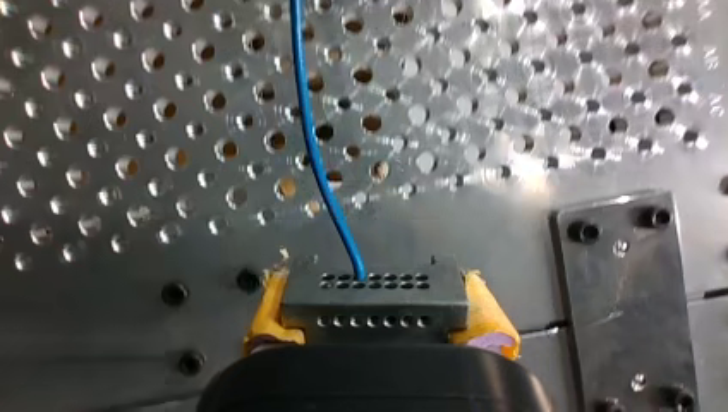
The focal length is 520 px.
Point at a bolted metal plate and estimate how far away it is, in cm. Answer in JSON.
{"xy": [625, 290], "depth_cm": 21.9}
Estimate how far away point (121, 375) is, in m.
0.217
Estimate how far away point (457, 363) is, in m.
0.081
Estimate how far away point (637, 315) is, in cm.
22.0
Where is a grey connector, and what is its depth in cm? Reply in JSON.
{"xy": [373, 297], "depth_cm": 11.3}
